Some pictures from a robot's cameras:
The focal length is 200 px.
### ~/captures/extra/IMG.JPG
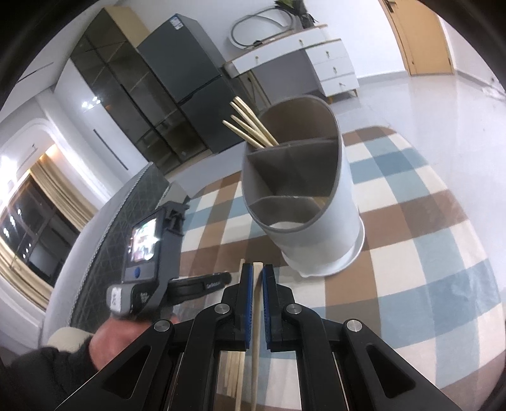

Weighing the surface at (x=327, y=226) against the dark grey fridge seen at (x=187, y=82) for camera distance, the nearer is the surface at (x=327, y=226).
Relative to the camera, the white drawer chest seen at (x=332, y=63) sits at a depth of 111.2 centimeters.
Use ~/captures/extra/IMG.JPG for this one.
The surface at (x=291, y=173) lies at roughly 19.8 centimeters from the camera.
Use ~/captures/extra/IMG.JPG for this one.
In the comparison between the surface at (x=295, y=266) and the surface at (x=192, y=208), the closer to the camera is the surface at (x=295, y=266).
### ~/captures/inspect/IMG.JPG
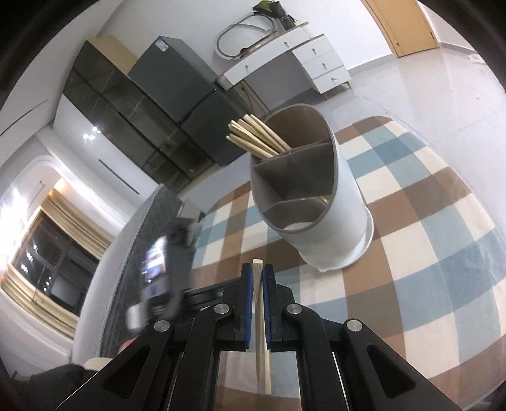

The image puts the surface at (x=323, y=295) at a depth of 23.0 centimeters.
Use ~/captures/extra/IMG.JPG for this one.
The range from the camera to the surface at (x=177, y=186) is 113.5 centimeters.
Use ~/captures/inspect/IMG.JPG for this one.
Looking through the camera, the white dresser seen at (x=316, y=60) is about 113.4 centimeters away.
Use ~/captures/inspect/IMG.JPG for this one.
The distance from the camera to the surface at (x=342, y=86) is 142.9 centimeters.
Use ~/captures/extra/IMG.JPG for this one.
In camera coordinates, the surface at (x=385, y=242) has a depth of 20.9 centimeters.
